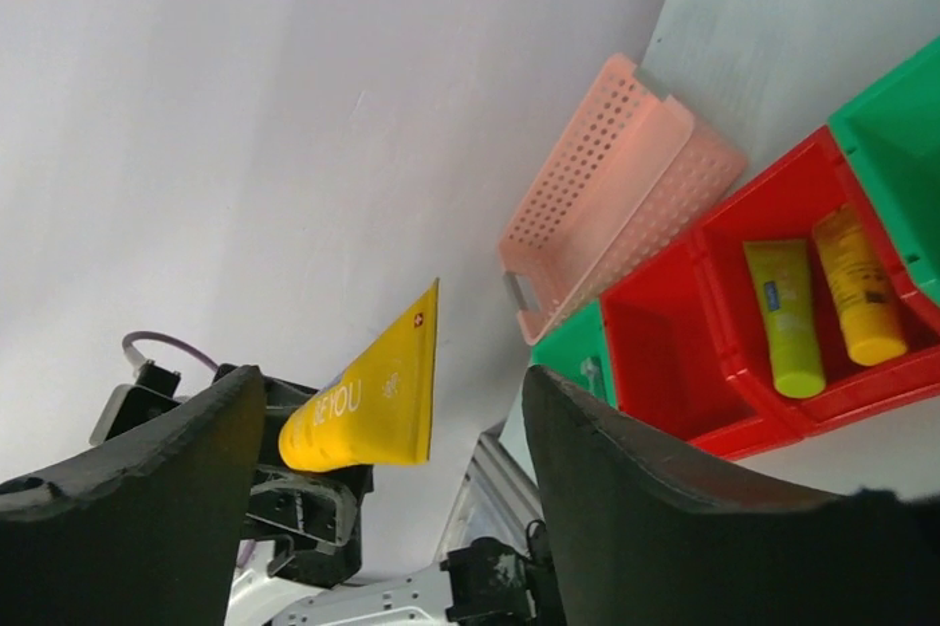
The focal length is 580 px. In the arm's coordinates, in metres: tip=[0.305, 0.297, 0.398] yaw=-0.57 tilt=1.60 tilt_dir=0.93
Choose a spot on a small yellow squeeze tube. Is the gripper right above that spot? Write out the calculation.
Small yellow squeeze tube: pixel (853, 271)
Spot straight below the gripper: (393, 372)
Offset right in the image ≈ -0.021 m, after correcting for the viewing angle (in raw pixels, the point is right of the landing spot)
Offset up in the image ≈ 0.193 m
Image right, in the arm's axes = (cos(yaw), sin(yaw)) = (cos(-0.57), sin(-0.57)) = (0.842, -0.540)
Image up, in the arm's axes = (-sin(yaw), cos(yaw)) = (0.540, 0.842)
Move = offset right × image right + offset up × image up = -0.021 × (0.842, -0.540) + 0.193 × (0.540, 0.842) = (0.087, 0.174) m
Target = tip + move = (0.305, 0.297) + (0.087, 0.174) = (0.392, 0.471) m
Distance to move = √(0.087² + 0.174²) = 0.195 m
Lined up (within 0.02 m)? 0.195 ≥ 0.02, so no
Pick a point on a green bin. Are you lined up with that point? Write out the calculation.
Green bin: pixel (893, 126)
Spot straight below the gripper: (393, 372)
Offset right in the image ≈ 0.052 m
Offset up in the image ≈ 0.259 m
Image right, in the arm's axes = (cos(yaw), sin(yaw)) = (cos(-0.57), sin(-0.57)) = (0.842, -0.540)
Image up, in the arm's axes = (-sin(yaw), cos(yaw)) = (0.540, 0.842)
Move = offset right × image right + offset up × image up = 0.052 × (0.842, -0.540) + 0.259 × (0.540, 0.842) = (0.184, 0.190) m
Target = tip + move = (0.305, 0.297) + (0.184, 0.190) = (0.489, 0.487) m
Distance to move = √(0.184² + 0.190²) = 0.264 m
Lined up (within 0.02 m)? 0.264 ≥ 0.02, so no
